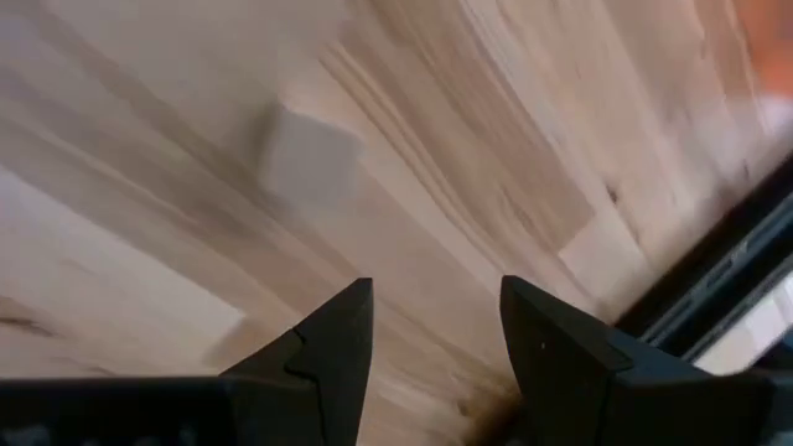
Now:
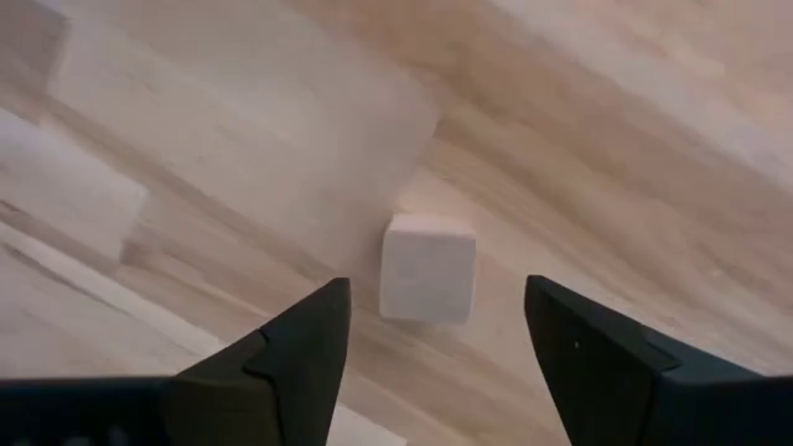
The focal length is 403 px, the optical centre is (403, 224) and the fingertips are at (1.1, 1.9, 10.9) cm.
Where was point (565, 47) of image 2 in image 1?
out of view
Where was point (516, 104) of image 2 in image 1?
[411, 30]
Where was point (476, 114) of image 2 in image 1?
[376, 26]
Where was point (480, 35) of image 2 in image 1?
out of view
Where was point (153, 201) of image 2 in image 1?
out of view
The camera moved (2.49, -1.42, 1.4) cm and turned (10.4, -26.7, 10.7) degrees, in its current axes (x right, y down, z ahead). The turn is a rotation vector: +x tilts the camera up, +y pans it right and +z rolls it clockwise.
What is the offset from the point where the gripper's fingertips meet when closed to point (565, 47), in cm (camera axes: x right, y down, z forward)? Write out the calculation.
Same point in image 1: out of view, so can't triangulate
Estimated depth: about 14.0 cm
Right of the camera = (x - centre x) * depth / focal length = (565 - 403) * 14.0 / 403 = 5.6 cm
Down from the camera = (y - centre y) * depth / focal length = (47 - 224) * 14.0 / 403 = -6.1 cm
Offset = (right, down, depth) - fingertips = (5.6, -6.1, 14.0) - (1.1, 1.9, 10.9) = (4.5, -8.0, 3.1) cm
Between the fingers? no
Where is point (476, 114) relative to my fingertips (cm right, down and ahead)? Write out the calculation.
Same point in image 1: (376, 26)
Lens distortion: small
Without the rotation = (376, 26) rotated by (-10.4, 26.7, -10.7) degrees = (536, 93)
Disparity in x = 536 - 476 = 60 px
Pixels from centre = 536 - 403 = 133 px
Depth = (focal length * move right - pixels from centre * move ahead) / disparity = (403 * 2.49 - 133 * 1.4) / 60 = (1003.47 - 186.2) / 60 = 817.27 / 60 = 13.6 cm
Right of the camera = (x - centre x) * depth / focal length = (476 - 403) * 13.6 / 403 = 2.5 cm
Down from the camera = (y - centre y) * depth / focal length = (114 - 224) * 13.6 / 403 = -3.7 cm
Offset = (right, down, depth) - fingertips = (2.5, -3.7, 13.6) - (1.1, 1.9, 10.9) = (1.4, -5.6, 2.7) cm
Between the fingers? no
